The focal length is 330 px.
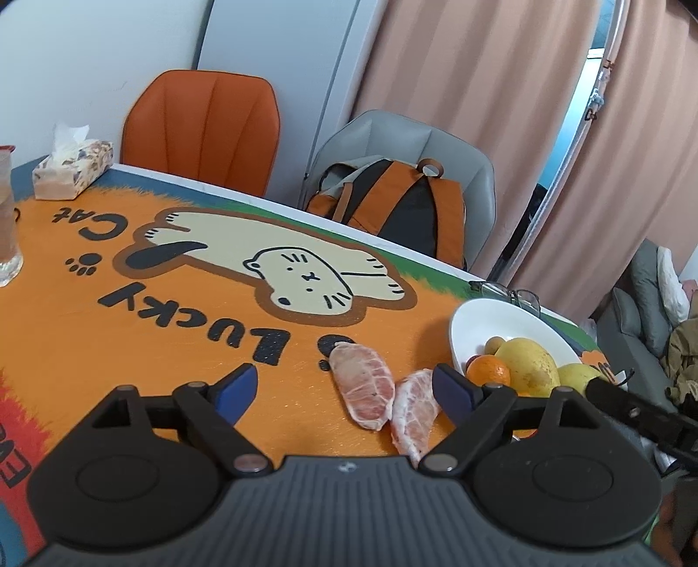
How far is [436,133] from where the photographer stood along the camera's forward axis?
2.569 ft

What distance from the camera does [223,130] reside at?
831 mm

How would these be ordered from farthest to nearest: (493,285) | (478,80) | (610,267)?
(610,267)
(478,80)
(493,285)

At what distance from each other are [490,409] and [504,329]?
0.998 ft

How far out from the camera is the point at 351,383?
243 mm

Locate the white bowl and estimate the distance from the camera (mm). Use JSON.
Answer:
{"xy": [489, 315], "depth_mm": 344}

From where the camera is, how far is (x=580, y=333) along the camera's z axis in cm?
45.9

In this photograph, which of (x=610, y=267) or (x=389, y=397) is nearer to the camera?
(x=389, y=397)

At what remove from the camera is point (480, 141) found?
4.223 ft

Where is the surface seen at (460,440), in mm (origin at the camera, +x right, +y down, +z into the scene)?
(27, 35, 68)

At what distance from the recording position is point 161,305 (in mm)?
256

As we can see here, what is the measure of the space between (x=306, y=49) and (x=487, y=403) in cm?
104.8

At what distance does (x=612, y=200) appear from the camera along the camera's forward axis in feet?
4.070

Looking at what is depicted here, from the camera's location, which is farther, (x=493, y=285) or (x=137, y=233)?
(x=493, y=285)

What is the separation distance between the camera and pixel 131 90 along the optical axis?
24.55 inches

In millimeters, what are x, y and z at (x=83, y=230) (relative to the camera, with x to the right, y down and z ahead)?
(-319, -74, 293)

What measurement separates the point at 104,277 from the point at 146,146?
70.8 cm

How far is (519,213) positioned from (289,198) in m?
1.129
